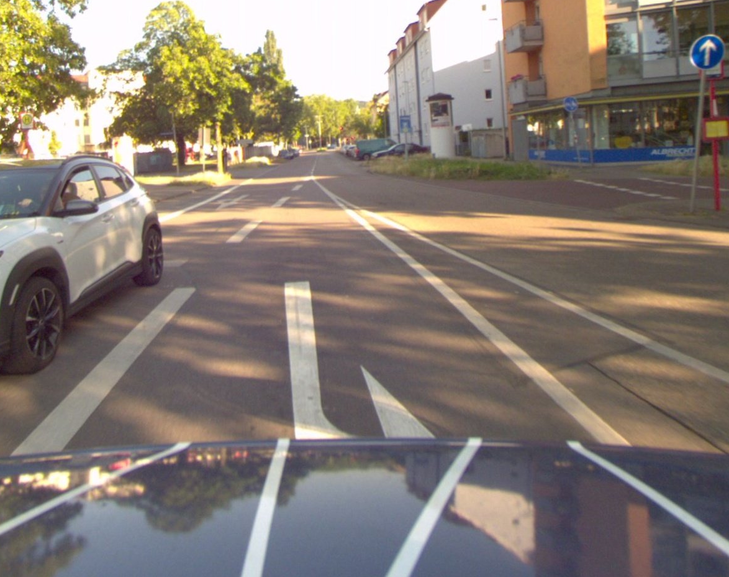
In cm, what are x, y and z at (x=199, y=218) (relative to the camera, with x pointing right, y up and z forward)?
(-429, 172, 1409)

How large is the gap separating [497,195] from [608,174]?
270 inches

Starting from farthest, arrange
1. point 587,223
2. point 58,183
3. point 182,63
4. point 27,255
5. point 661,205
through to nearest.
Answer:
1. point 182,63
2. point 661,205
3. point 587,223
4. point 58,183
5. point 27,255

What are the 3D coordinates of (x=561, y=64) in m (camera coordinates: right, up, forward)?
(8.98, 10.28, 26.02)

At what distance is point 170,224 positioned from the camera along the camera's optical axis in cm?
1329

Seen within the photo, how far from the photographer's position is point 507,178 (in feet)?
67.8

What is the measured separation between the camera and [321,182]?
82.1ft

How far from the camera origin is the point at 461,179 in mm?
21906

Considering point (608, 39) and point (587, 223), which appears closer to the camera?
point (587, 223)

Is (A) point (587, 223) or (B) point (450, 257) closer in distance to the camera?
(B) point (450, 257)

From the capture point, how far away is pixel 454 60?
171ft

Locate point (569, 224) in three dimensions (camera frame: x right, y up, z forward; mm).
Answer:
(3757, 1257, 11328)

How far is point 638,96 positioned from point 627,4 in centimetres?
355

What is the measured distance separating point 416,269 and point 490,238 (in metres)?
2.87

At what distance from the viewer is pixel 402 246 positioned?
9.02 metres

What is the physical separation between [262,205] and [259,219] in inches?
145

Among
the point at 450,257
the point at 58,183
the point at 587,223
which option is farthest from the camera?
the point at 587,223

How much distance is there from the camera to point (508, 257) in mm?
8211

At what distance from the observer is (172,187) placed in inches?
1045

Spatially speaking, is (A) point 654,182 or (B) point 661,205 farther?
(A) point 654,182

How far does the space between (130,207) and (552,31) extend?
2592cm

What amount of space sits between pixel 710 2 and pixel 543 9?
8018 mm

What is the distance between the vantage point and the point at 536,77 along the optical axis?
30.0 m
